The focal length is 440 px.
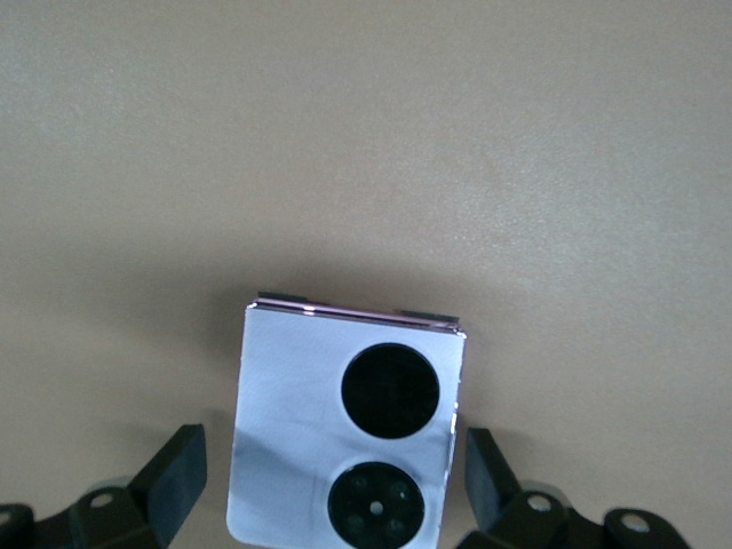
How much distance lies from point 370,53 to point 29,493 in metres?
0.21

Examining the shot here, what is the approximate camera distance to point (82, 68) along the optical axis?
0.16 meters

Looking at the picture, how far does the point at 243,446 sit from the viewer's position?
0.14 metres

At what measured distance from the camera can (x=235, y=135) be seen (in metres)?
0.16

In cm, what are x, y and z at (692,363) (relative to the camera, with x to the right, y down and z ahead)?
(11.3, 3.0, 15.3)

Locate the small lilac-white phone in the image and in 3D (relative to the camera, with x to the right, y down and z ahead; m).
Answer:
[347,422], at (-0.007, 0.047, 0.143)

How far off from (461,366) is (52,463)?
16.3 cm

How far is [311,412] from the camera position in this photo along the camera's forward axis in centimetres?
14.3

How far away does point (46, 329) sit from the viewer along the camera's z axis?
0.554 feet

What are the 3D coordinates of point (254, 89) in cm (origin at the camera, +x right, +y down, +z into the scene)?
(-4.1, -6.7, 15.9)

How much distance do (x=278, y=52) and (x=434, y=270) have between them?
96 mm

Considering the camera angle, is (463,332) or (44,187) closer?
(463,332)

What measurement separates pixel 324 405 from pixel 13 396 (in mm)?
128

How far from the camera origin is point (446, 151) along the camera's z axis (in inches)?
6.12

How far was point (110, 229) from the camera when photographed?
165 millimetres

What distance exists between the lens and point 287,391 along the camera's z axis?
14.4cm

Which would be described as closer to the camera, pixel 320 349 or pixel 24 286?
pixel 320 349
